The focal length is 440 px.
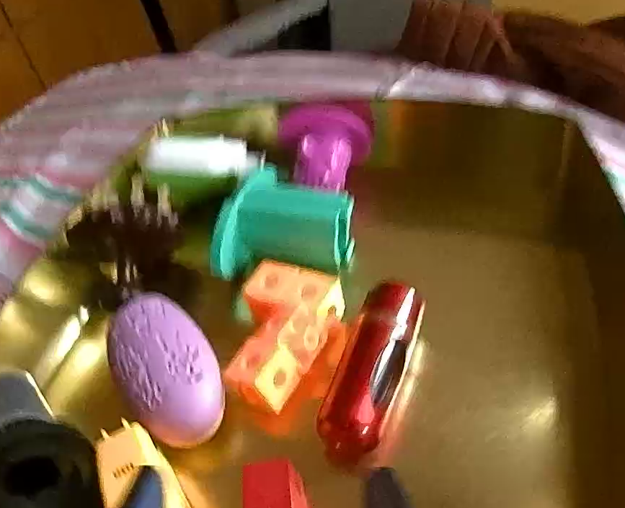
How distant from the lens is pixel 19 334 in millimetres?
185

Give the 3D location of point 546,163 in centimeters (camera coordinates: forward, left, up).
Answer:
(24.2, -14.2, 6.2)

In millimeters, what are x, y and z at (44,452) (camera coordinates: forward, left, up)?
(126, 97, -67)

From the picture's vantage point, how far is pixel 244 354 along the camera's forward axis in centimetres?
16.8

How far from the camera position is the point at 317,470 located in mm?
154

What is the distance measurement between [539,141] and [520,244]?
69 millimetres

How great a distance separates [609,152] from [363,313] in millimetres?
267

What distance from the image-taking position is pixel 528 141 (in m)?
0.241

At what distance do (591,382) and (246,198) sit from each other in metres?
0.180

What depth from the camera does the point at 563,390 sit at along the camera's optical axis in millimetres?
160

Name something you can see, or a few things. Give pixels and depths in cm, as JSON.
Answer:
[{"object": "gold tray", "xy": [620, 302], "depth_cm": 15.4}, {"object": "shiny red toy car", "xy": [371, 370], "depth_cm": 15.8}, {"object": "orange perforated block", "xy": [288, 341], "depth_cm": 16.8}]

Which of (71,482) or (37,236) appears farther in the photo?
(37,236)

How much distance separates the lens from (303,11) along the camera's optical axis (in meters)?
0.873

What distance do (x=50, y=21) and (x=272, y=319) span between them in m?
1.072

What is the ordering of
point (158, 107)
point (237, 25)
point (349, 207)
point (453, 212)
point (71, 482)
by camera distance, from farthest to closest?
point (237, 25)
point (158, 107)
point (453, 212)
point (349, 207)
point (71, 482)

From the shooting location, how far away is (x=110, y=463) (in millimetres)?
129

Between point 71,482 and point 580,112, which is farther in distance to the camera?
point 580,112

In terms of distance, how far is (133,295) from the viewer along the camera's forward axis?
201 mm
